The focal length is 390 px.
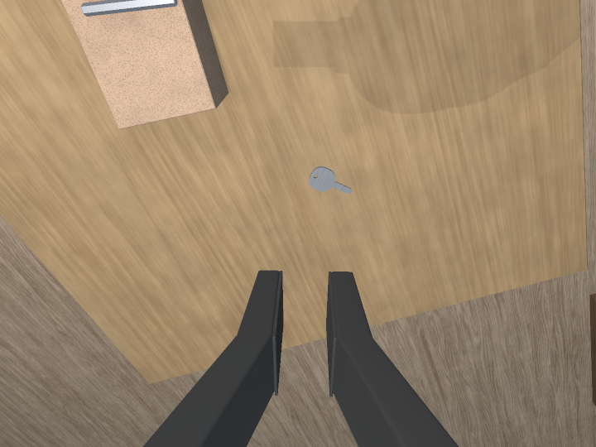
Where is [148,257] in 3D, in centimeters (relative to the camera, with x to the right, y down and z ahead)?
(-19.1, 4.4, 49.7)

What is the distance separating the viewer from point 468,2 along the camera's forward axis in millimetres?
348

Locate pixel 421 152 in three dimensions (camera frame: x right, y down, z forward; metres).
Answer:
(0.133, -0.076, 0.419)

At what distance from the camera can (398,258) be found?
48.9 cm

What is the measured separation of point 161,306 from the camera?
1.766 ft

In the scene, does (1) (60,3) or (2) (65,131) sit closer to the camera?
(1) (60,3)

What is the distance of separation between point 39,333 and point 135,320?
120.2cm

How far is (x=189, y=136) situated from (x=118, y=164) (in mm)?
90

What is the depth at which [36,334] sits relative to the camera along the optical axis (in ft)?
4.798

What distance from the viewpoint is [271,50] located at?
371 mm

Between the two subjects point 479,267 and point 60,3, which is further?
point 479,267

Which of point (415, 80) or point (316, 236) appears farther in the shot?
point (316, 236)

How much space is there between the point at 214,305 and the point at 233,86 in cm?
29.5

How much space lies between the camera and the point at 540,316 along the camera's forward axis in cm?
136.4

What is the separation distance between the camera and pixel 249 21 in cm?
35.9

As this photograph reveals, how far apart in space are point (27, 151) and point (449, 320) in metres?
1.340

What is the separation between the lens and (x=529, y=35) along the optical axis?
1.180ft
